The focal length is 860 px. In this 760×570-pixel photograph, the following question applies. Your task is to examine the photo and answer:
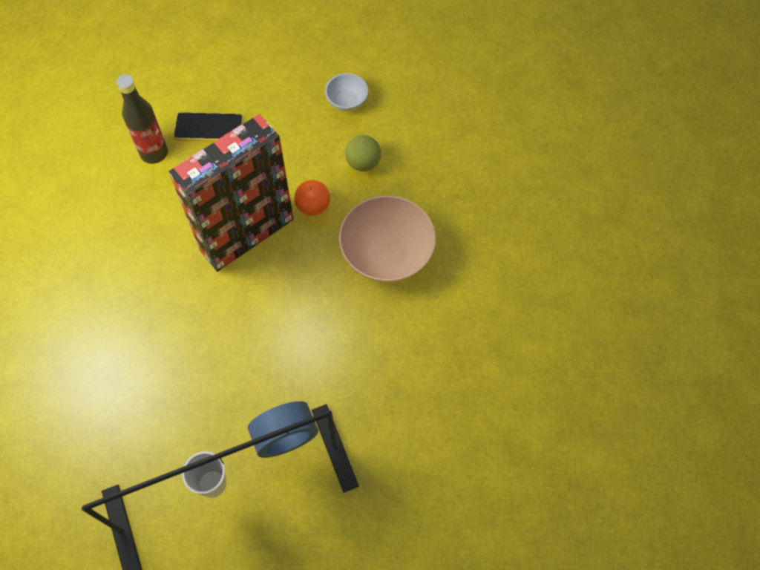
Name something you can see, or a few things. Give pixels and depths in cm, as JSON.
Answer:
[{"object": "phone", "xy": [205, 125], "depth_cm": 181.8}, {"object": "box", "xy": [235, 191], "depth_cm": 150.7}]

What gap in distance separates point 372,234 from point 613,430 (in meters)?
0.590

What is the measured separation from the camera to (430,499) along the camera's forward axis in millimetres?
1496

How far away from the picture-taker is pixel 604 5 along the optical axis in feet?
6.486

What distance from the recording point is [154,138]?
1.719 m

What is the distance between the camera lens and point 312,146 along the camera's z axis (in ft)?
5.929

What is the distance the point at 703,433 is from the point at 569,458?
0.251 metres

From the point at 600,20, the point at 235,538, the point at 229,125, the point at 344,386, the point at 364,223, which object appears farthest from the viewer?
the point at 600,20

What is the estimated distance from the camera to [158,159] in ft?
5.833

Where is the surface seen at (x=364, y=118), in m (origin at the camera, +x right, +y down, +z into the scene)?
(-0.033, -0.356, 1.839)

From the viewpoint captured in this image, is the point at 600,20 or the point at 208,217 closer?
the point at 208,217

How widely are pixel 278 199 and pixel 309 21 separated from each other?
0.545m

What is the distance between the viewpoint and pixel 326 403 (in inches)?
61.76

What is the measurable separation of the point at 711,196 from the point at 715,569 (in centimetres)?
74.0

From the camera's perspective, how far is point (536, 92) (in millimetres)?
1871

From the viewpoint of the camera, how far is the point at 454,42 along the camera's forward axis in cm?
192.8

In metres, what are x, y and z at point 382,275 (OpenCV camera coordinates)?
(0.005, -0.018, 1.666)

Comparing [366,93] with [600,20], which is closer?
[366,93]
